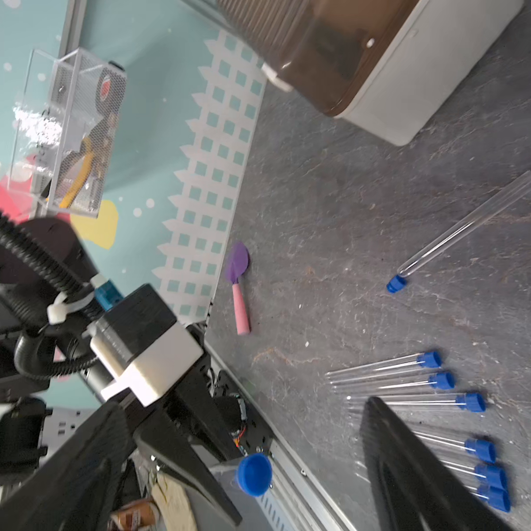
Operator: How far is the blue stopper near (x=255, y=467) from where the fingertips are? Answer in centimeters.
Robot: 6.4 centimetres.
Operator: How far is the tube near (x=526, y=181) from where the fingertips are? Answer in centimeters.
Robot: 34.4 centimetres.
